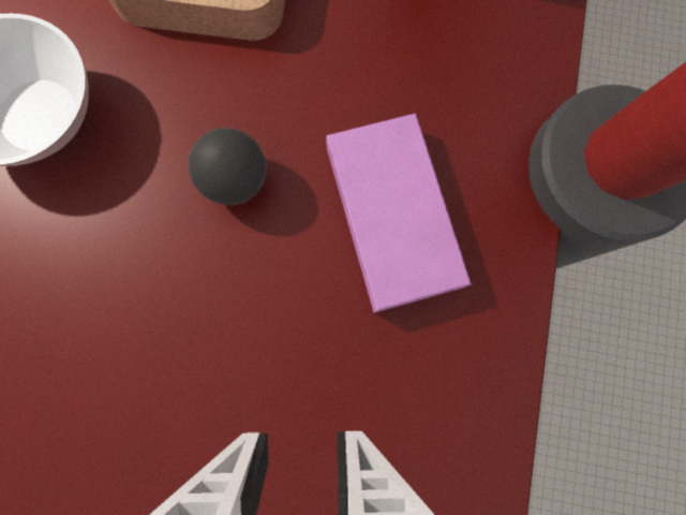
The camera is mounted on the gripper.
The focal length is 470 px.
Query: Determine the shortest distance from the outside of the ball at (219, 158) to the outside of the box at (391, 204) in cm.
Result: 4
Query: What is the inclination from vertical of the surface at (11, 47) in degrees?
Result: 32
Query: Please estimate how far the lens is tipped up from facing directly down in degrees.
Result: 10
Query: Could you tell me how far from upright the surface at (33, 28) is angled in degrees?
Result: 17
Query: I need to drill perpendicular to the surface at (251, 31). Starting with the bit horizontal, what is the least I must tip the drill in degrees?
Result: 0
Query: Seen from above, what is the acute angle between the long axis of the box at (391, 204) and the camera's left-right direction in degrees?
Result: 74
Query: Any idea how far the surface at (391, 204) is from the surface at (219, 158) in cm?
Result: 9
